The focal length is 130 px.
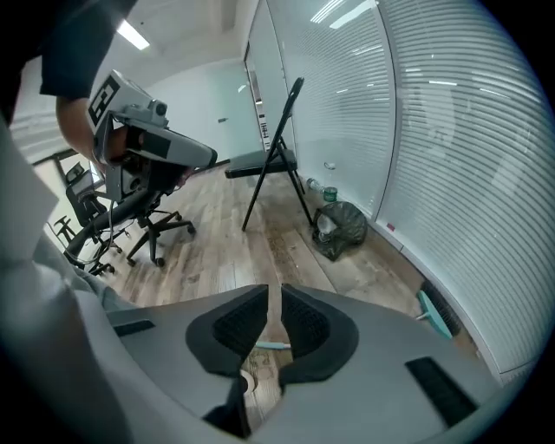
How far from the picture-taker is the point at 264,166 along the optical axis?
0.598 meters

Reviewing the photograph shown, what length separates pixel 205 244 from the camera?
32.34 inches

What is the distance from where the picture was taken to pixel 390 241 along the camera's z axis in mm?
591

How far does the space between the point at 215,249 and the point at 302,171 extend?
1225 mm

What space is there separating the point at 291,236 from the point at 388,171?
624mm

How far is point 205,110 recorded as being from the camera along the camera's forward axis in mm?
2254

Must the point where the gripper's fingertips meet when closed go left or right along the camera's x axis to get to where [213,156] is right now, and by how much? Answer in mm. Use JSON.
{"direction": "left", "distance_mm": 53}

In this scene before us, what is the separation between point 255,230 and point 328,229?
1.481 ft

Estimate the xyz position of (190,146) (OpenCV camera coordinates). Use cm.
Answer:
(-7.9, -6.7, 9.9)

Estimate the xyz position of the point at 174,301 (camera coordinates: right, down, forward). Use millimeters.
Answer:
(-530, 427, 514)

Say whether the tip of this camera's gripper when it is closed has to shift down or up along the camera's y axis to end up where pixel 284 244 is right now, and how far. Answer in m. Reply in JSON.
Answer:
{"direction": "down", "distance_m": 0.088}

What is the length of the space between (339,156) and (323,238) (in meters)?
0.589

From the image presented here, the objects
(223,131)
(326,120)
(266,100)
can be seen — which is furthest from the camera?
(223,131)

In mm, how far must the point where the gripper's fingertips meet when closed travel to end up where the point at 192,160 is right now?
130

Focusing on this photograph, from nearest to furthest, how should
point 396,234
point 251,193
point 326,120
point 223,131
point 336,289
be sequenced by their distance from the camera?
point 336,289 < point 396,234 < point 326,120 < point 251,193 < point 223,131

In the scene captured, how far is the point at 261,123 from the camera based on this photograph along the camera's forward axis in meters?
2.797

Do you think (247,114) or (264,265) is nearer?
(264,265)

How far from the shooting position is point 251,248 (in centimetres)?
73.1

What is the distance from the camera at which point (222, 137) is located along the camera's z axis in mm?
2695

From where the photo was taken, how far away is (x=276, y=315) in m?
0.436

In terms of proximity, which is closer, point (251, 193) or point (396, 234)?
point (396, 234)

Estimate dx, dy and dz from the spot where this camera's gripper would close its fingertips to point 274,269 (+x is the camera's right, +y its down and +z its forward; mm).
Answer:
(-3, 186, 497)

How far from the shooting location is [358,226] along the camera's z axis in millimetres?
629

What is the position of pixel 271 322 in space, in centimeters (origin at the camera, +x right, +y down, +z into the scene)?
(-1.8, 38.5, 41.8)

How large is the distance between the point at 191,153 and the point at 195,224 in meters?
1.138

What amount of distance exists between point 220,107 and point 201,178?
1778 millimetres

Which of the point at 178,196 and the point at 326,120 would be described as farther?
the point at 178,196
